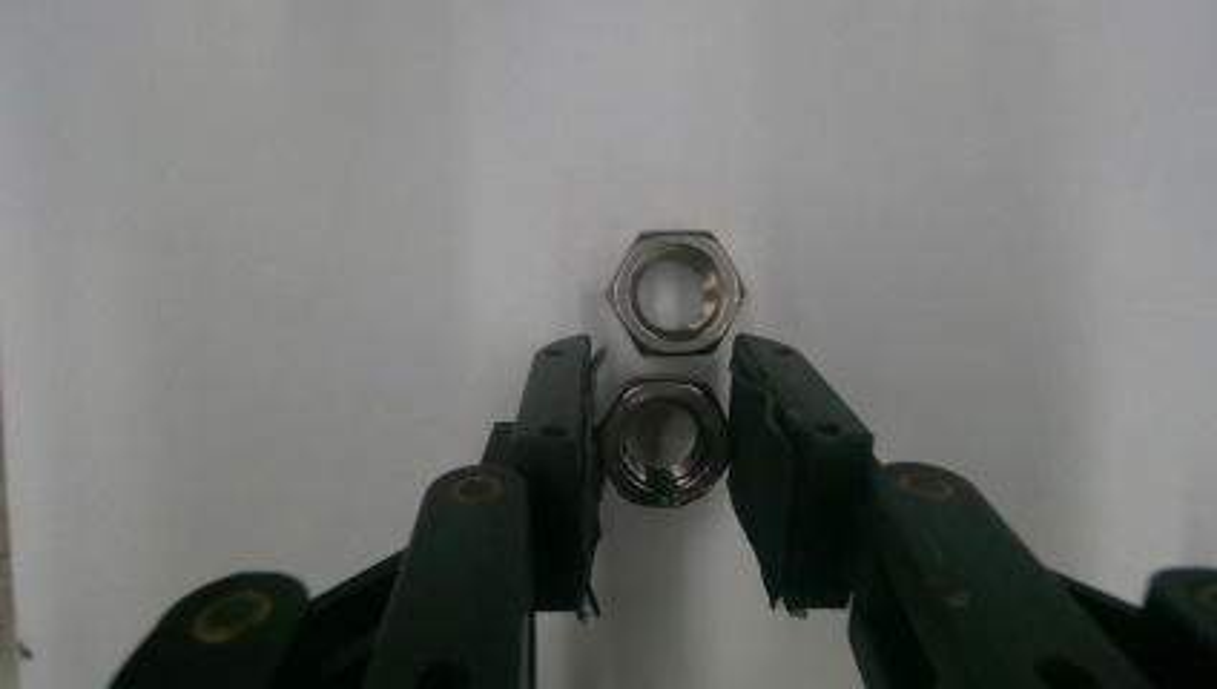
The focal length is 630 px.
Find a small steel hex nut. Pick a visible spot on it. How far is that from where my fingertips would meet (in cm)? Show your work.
Where the fingertips would meet: pixel (656, 380), depth: about 11.2 cm
Small steel hex nut: pixel (687, 248), depth: about 9.8 cm
Ahead = object depth - fingertip depth = 9.8 - 11.2 = -1.4 cm
Right of the fingertips: about 0.4 cm
Down from the fingertips: about -2.2 cm
Distance = sqrt(ahead^2 + right^2 + down^2) = sqrt((-1.4)^2 + 0.4^2 + (-2.2)^2) = 2.6 cm
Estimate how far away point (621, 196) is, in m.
0.113
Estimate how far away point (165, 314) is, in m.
0.115
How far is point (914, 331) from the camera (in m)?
0.114
